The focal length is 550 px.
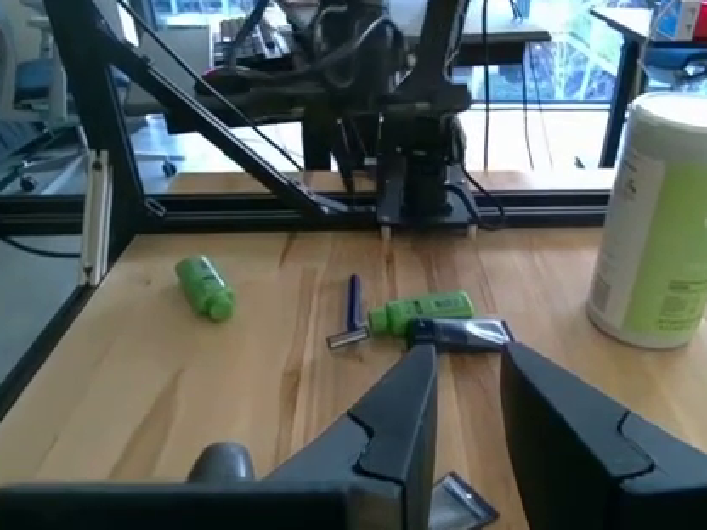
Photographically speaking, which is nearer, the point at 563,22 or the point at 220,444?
the point at 220,444

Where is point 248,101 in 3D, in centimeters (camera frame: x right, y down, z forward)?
(-17.0, -27.3, 94.1)

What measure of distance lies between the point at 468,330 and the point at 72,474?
12.79 inches

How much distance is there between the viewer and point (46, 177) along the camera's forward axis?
279.2cm

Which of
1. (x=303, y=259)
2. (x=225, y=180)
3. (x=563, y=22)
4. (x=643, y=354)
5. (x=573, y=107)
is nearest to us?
(x=643, y=354)

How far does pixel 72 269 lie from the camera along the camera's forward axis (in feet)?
2.214

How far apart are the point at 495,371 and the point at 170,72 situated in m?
0.474

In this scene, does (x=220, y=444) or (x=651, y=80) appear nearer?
(x=220, y=444)

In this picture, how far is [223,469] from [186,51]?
97.8cm

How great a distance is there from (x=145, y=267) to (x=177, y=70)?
0.740ft

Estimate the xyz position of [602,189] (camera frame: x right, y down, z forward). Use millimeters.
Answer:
(346, -105, 726)

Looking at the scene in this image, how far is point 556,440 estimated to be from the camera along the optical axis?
71mm

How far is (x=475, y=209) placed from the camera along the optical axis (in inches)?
26.02

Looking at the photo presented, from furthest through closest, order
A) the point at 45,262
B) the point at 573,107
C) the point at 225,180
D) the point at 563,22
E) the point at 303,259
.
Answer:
the point at 573,107 → the point at 563,22 → the point at 225,180 → the point at 45,262 → the point at 303,259

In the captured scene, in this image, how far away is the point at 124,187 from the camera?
666mm

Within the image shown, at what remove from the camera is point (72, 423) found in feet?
1.481

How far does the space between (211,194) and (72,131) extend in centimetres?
284.8

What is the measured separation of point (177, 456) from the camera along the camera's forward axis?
1.377 ft

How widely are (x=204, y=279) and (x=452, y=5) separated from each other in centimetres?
38.3

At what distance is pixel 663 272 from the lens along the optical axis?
43.6 cm

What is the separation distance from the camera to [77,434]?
443 millimetres

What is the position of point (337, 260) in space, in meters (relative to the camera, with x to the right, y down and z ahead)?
(-0.016, -0.005, 0.634)
